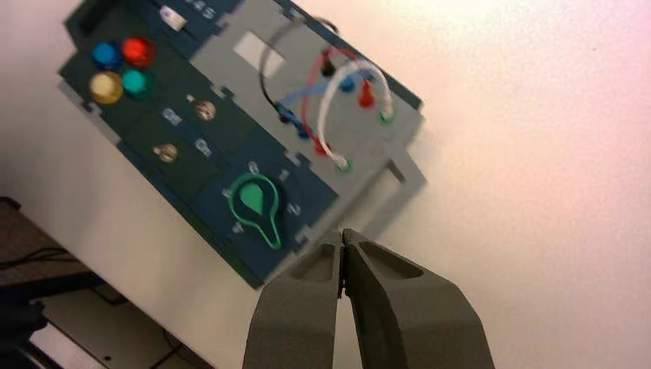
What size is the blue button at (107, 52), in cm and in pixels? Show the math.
Real span ≈ 2.7 cm
Edges: (107, 42), (107, 69)
Apparent span = 69 − 42 = 27 px
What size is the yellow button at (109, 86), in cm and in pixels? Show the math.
Real span ≈ 3.0 cm
Edges: (90, 91), (121, 84)
Apparent span = √((121 − 90)² + (91 − 84)²) = 32 px
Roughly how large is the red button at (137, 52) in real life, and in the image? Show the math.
Real span ≈ 2.7 cm
Edges: (123, 52), (153, 52)
Apparent span = 153 − 123 = 30 px
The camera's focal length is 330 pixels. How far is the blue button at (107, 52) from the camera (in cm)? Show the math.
Depth = focal length × real span ÷ apparent span = 330 × 2.7 ÷ 27 = 33.0 cm
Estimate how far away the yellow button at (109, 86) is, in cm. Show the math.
Depth = focal length × real span ÷ apparent span = 330 × 3.0 ÷ 32 = 30.9 cm
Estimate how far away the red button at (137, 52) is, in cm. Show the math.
Depth = focal length × real span ÷ apparent span = 330 × 2.7 ÷ 30 = 29.7 cm
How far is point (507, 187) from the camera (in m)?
0.339
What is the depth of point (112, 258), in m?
0.387
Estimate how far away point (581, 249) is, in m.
0.321
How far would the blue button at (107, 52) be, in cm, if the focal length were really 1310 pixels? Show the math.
Depth = focal length × real span ÷ apparent span = 1310 × 2.7 ÷ 27 = 131.0 cm
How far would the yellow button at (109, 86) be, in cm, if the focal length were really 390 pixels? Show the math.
Depth = focal length × real span ÷ apparent span = 390 × 3.0 ÷ 32 = 36.6 cm
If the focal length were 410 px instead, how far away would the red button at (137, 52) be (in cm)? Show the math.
Depth = focal length × real span ÷ apparent span = 410 × 2.7 ÷ 30 = 36.9 cm
